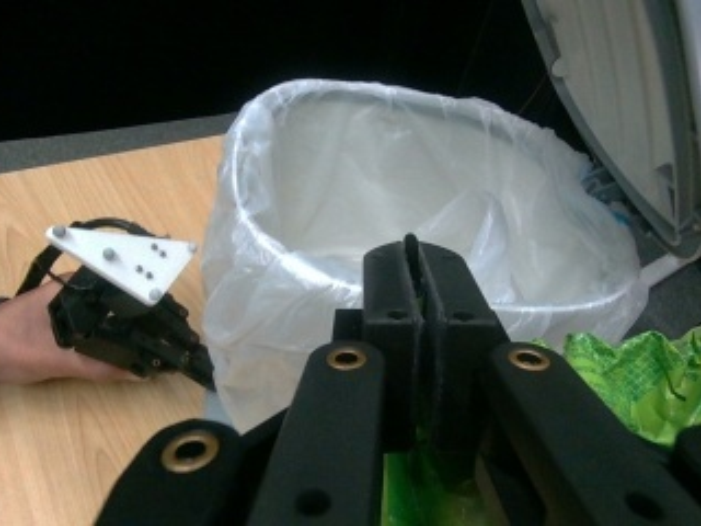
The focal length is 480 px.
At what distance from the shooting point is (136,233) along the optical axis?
1.062 ft

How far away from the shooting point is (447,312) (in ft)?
0.266

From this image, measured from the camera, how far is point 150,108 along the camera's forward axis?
4.898 ft

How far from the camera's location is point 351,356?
0.074 m

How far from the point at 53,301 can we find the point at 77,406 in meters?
0.101

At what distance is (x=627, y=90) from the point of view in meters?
0.205

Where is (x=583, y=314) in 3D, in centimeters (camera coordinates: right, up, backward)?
(9.9, -2.2, -19.9)

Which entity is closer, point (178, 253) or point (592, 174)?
point (592, 174)

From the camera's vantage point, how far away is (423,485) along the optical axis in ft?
0.276

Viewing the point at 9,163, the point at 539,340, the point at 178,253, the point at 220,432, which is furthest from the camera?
the point at 9,163

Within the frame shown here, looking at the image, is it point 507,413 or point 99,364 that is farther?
point 99,364

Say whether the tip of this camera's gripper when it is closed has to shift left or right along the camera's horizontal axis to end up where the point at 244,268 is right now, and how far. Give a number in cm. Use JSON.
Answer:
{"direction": "left", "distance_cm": 5.3}

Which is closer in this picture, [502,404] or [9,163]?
[502,404]

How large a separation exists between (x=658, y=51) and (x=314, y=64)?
1651 millimetres

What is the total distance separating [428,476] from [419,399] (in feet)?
0.045

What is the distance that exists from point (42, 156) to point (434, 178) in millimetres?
1418

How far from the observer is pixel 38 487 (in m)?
0.330

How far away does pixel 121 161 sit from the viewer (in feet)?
1.970

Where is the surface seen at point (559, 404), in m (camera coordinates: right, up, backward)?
(0.027, -0.018, -0.061)

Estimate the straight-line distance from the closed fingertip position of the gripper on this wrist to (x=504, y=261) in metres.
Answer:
0.162

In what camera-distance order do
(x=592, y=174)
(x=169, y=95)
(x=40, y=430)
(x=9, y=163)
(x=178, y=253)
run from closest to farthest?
(x=592, y=174)
(x=178, y=253)
(x=40, y=430)
(x=9, y=163)
(x=169, y=95)

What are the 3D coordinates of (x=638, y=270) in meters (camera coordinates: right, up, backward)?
(0.136, -0.004, -0.221)

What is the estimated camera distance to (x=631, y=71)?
0.190m

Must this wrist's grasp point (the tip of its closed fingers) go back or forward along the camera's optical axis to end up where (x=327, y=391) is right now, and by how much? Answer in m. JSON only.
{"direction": "back", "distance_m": 0.047}

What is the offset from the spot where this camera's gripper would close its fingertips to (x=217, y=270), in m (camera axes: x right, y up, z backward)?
(-0.070, 0.003, -0.099)

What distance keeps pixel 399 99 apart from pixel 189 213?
331mm

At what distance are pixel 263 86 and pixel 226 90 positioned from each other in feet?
0.434
